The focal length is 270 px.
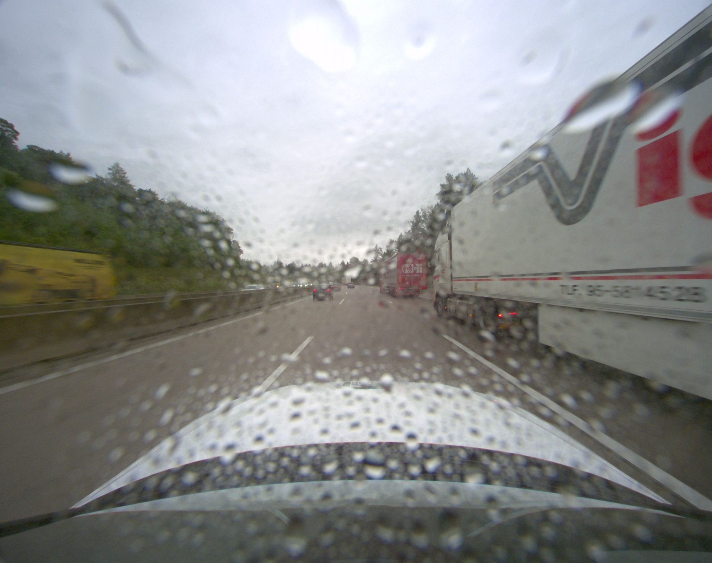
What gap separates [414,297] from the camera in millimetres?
22468

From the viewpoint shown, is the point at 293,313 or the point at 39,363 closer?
the point at 39,363

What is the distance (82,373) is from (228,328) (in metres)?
4.73

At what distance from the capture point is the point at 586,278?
12.5 feet

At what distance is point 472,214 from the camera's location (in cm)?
764

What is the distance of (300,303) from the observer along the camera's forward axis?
21.4 meters

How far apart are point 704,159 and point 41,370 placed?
10.2 m

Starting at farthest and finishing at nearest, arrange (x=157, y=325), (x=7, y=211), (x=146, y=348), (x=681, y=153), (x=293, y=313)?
(x=7, y=211)
(x=293, y=313)
(x=157, y=325)
(x=146, y=348)
(x=681, y=153)

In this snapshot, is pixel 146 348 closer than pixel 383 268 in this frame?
Yes

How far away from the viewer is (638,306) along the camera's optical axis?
3.11 metres

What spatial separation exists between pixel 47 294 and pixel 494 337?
23.1 meters

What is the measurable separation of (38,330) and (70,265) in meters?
16.2

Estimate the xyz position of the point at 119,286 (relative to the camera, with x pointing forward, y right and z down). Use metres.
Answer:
(20.04, -18.18, 0.45)

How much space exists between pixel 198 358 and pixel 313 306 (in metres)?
12.2

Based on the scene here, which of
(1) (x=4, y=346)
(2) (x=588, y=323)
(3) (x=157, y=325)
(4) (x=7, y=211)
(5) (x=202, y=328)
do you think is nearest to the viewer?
(2) (x=588, y=323)

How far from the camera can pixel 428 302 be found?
1846 centimetres

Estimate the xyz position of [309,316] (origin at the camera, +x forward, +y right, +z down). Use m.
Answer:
(12.42, -2.38, 1.69)

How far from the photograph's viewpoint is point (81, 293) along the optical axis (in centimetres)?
1721

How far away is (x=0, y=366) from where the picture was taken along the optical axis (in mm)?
4798

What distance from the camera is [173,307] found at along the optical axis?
9.44m

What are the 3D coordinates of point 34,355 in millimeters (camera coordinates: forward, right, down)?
(5321, -6521, 1496)

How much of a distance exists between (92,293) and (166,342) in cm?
1674

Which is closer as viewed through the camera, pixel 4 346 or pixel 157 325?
pixel 4 346
